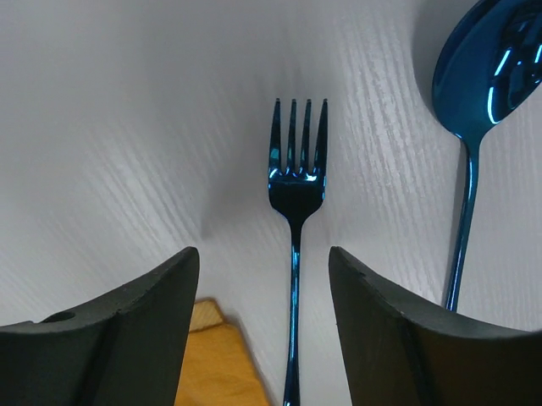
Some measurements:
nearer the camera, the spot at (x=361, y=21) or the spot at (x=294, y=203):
The spot at (x=361, y=21)
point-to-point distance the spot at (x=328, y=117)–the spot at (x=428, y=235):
73mm
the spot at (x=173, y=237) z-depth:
154mm
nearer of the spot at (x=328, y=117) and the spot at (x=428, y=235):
The spot at (x=328, y=117)
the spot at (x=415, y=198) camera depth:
142mm
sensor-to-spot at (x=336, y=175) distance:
137mm
